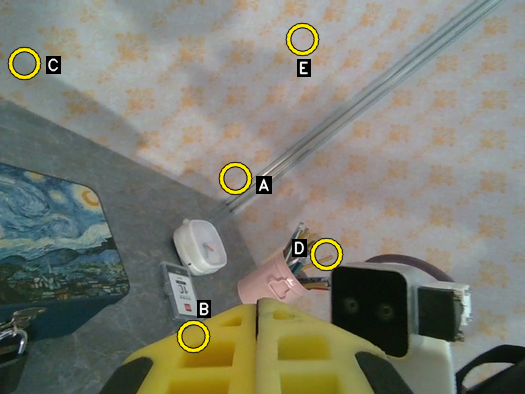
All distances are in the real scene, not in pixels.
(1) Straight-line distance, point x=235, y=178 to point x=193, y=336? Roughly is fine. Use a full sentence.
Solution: The real-world distance between point x=235, y=178 and point x=193, y=336 is approximately 32 inches.
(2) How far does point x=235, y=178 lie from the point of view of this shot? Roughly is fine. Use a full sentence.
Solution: Point x=235, y=178 sits 35 inches from the camera.
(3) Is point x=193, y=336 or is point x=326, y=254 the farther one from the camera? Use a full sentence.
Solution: Of point x=193, y=336 and point x=326, y=254, the one sitting further away is point x=326, y=254.
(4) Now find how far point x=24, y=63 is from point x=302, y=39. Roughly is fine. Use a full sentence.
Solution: A string stretched from point x=302, y=39 to point x=24, y=63 would measure 18 inches.
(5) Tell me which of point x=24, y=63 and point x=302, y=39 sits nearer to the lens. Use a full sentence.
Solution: Measured from the camera, the closer of point x=24, y=63 and point x=302, y=39 is point x=24, y=63.
